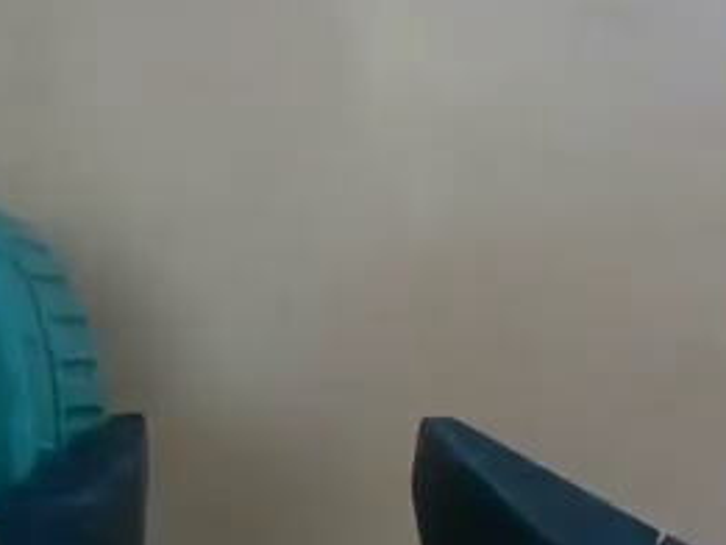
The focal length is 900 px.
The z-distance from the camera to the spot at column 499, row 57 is 12.7 centimeters.
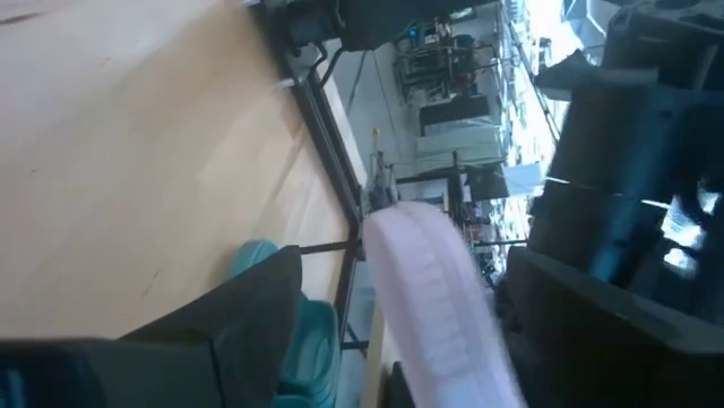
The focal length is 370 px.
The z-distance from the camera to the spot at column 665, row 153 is 16.7 centimeters.
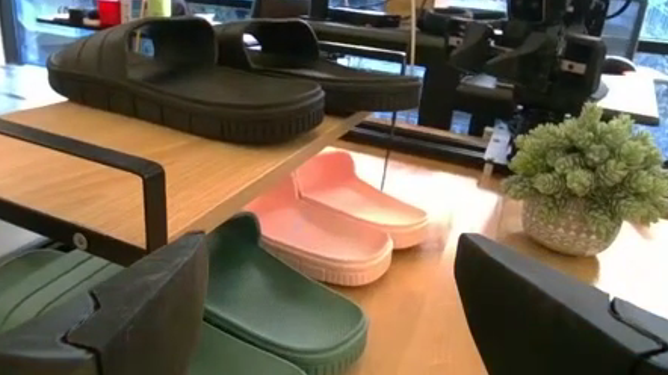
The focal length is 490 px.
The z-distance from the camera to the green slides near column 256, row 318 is 34.4 centimeters.
